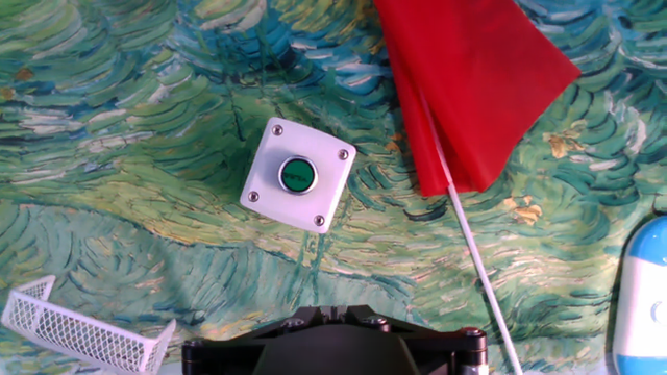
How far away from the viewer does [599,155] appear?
1.467 ft

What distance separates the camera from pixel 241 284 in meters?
0.424

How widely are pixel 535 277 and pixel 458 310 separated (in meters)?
0.080

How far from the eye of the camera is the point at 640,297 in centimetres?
43.1

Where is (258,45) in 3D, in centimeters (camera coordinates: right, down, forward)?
(-7.0, -13.3, 42.0)

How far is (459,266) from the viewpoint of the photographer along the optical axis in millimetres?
437

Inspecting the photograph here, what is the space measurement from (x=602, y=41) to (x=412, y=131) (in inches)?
8.00

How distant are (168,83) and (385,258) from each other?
0.249 metres

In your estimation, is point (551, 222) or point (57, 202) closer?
point (57, 202)

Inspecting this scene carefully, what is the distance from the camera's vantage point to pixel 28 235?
41.0cm

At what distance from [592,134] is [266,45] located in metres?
0.315

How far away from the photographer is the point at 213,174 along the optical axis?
1.379ft

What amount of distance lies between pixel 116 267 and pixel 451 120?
32.2 centimetres

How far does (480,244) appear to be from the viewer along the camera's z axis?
439 millimetres

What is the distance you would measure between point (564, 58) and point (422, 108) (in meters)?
0.145

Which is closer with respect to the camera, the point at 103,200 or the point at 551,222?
the point at 103,200

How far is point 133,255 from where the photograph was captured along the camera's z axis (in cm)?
41.7

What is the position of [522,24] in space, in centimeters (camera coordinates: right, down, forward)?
(17.1, -15.7, 43.8)

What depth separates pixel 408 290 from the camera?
43.5 cm

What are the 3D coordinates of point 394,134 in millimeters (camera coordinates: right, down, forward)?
(52, -55, 432)
